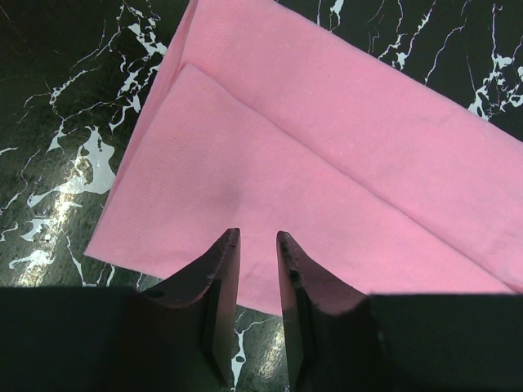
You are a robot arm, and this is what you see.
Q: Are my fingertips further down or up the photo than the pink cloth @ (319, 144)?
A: The fingertips are further down in the photo.
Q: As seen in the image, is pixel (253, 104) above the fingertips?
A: Yes.
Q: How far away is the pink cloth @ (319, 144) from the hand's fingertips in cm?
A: The pink cloth sits 10.4 cm from the gripper's fingertips.
